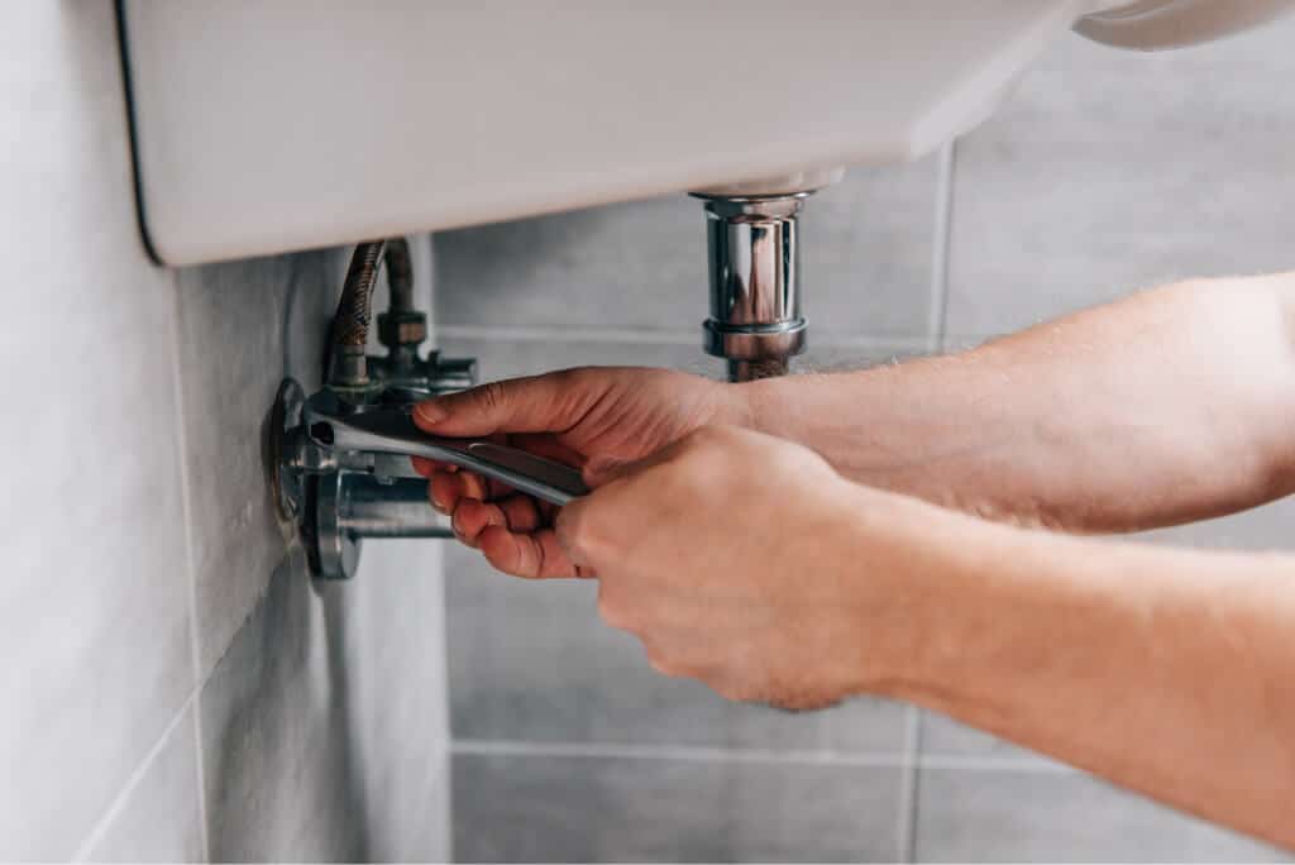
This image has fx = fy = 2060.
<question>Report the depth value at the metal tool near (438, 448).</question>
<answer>~35.9 in</answer>
